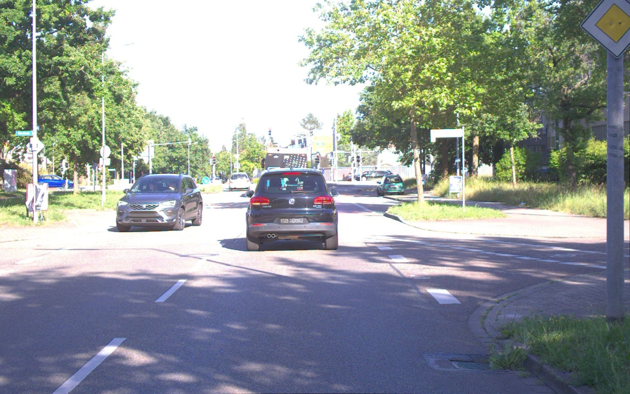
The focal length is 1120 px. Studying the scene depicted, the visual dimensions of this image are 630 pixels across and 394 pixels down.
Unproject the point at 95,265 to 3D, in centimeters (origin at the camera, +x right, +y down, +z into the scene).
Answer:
(-386, 128, 1999)

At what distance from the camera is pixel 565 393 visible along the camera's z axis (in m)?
7.97

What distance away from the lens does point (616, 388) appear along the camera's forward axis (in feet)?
24.2

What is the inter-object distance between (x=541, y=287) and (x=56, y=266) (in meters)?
9.03

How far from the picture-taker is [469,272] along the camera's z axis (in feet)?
58.0

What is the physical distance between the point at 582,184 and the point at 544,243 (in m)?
24.4

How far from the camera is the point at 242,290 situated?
597 inches

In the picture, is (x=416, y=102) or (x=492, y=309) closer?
(x=492, y=309)

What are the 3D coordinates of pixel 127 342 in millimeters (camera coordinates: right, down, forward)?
(-1722, 1373, 10426)

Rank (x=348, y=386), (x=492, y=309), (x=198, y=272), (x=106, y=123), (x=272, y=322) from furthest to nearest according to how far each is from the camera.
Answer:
(x=106, y=123) → (x=198, y=272) → (x=492, y=309) → (x=272, y=322) → (x=348, y=386)

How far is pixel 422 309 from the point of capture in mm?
13028

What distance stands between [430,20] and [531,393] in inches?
1329

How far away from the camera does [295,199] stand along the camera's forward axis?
21506mm

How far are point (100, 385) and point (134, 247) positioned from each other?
55.6 feet

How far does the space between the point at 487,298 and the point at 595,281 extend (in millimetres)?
2508

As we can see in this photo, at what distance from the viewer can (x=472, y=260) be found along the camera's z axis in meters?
19.7

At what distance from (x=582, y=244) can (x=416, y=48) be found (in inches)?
626

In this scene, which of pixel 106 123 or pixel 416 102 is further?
pixel 106 123

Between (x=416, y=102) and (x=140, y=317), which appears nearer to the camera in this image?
(x=140, y=317)

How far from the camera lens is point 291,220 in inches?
846

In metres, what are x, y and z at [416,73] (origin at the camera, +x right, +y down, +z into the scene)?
(3.57, -4.09, 38.83)

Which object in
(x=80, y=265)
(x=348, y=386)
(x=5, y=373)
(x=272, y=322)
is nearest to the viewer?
(x=348, y=386)

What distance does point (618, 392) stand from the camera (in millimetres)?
7102
